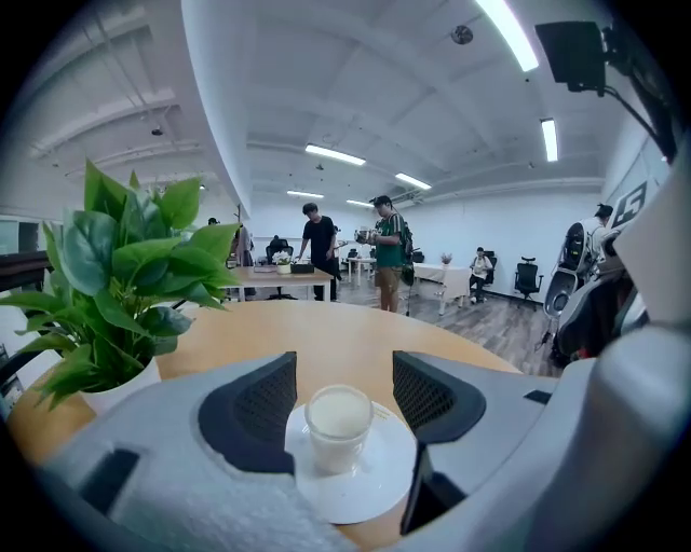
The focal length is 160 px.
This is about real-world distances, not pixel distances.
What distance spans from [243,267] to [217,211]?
4.870 m

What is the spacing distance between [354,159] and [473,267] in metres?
3.707

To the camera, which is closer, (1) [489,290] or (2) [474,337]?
(2) [474,337]

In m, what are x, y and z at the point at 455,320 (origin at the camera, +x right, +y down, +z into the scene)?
(1.713, 0.752, 2.220)

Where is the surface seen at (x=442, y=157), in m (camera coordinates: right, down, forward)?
(2.573, -3.076, 3.438)

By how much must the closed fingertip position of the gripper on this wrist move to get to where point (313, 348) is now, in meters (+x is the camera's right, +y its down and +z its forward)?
(-0.079, 0.116, 0.229)

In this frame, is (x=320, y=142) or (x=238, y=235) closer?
(x=238, y=235)

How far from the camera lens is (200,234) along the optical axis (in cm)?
15.0

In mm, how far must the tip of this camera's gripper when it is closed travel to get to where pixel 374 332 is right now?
340

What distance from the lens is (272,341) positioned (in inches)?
14.00

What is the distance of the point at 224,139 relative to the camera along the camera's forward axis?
1405 millimetres

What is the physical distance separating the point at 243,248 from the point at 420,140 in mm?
4335

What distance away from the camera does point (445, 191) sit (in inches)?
165.06

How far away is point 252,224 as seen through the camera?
5.307 m

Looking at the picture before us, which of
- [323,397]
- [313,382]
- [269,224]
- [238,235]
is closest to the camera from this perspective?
[323,397]

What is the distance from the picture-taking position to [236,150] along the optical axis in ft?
7.084

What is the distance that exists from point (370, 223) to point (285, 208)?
11.130 ft

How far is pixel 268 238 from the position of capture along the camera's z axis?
18.359 feet

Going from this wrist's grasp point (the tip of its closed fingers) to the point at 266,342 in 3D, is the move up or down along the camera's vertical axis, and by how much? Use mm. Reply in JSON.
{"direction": "down", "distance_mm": 112}

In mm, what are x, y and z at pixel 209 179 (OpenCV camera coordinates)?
(-4124, -2854, 3703)

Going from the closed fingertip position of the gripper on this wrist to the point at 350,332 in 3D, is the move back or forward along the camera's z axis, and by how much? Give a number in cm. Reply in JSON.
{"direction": "forward", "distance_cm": 31.5}

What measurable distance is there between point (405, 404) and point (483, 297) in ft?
14.375

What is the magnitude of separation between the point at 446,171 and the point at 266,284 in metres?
5.651

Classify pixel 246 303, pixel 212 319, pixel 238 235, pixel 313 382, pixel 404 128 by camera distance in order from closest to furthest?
pixel 313 382 → pixel 212 319 → pixel 246 303 → pixel 238 235 → pixel 404 128

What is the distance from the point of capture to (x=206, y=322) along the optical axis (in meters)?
0.392

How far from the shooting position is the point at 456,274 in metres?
2.482

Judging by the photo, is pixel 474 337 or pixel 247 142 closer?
pixel 474 337
